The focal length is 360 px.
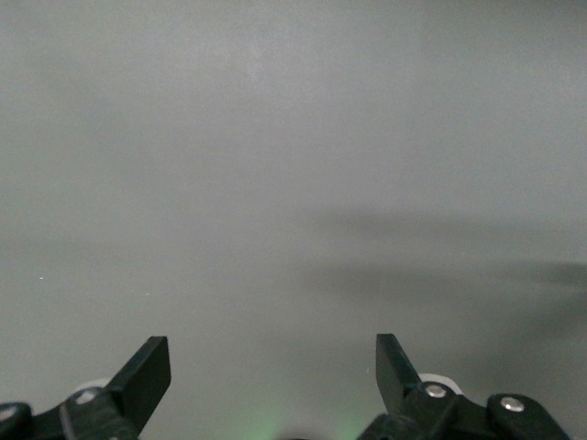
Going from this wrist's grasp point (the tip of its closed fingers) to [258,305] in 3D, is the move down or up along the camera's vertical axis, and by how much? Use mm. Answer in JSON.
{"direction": "down", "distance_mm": 70}

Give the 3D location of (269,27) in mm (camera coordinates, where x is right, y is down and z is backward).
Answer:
(-35, -256, -460)

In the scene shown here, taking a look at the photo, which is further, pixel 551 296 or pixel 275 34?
pixel 551 296

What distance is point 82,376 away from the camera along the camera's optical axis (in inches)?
25.41

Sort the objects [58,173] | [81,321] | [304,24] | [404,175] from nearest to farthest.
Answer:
[304,24], [404,175], [58,173], [81,321]

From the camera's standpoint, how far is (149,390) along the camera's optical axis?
0.434 ft

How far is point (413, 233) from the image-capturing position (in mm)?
518

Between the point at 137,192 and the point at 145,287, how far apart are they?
0.158 metres

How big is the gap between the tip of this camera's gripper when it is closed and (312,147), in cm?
37.5

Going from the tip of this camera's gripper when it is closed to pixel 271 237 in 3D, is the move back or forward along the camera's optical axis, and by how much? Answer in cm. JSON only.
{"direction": "forward", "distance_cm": 37.6}

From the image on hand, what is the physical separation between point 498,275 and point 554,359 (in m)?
0.176

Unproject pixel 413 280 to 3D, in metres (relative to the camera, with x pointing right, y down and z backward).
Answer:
(0.177, 0.087, -0.539)

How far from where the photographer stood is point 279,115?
49.0cm

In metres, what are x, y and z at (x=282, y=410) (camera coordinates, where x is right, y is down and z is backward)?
(-0.024, 0.331, -0.627)

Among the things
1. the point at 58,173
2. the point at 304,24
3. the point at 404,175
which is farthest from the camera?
the point at 58,173

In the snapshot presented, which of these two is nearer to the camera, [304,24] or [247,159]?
[304,24]

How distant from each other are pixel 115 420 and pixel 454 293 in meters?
0.534

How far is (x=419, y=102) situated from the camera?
469 mm

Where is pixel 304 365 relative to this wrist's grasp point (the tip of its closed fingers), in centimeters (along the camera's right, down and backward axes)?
(2.5, 17.6, -43.3)

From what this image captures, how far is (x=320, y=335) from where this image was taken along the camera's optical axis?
57.9 centimetres

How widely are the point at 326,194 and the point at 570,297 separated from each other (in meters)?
0.397

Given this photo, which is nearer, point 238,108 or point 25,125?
point 238,108

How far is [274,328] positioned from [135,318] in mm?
240

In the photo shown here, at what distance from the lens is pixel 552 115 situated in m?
0.459

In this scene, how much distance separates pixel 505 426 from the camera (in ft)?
0.293

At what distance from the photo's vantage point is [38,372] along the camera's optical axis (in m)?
0.651
